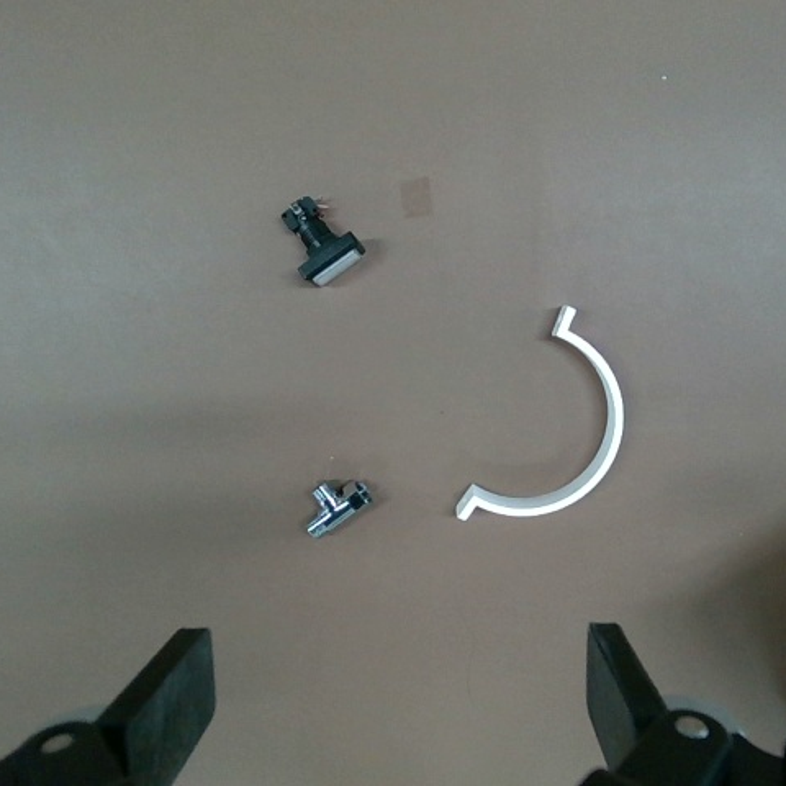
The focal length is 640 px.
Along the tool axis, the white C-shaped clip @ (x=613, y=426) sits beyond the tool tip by 14 inches.
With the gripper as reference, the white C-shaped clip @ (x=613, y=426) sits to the right.
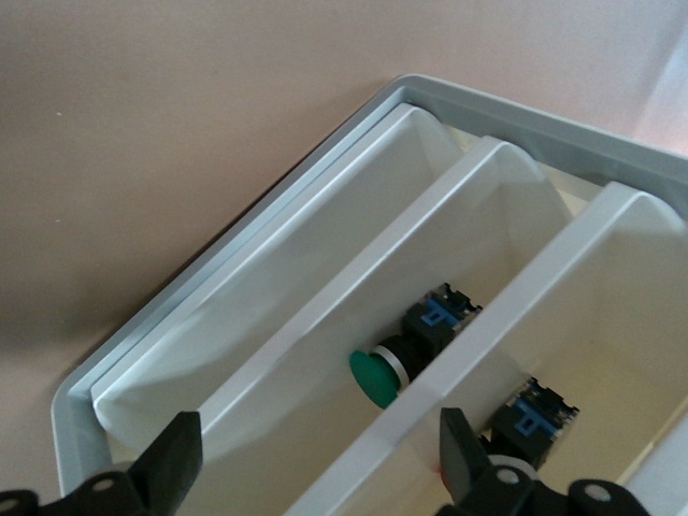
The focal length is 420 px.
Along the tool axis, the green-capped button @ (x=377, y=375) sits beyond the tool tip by 2 inches.
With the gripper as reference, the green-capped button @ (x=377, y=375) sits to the right.
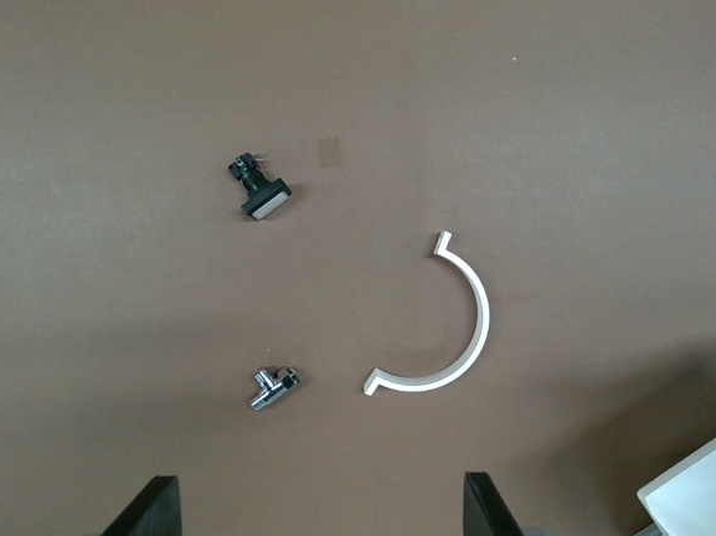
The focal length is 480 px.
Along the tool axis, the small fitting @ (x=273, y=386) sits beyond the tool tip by 14 inches.
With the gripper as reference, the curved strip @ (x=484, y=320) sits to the right.
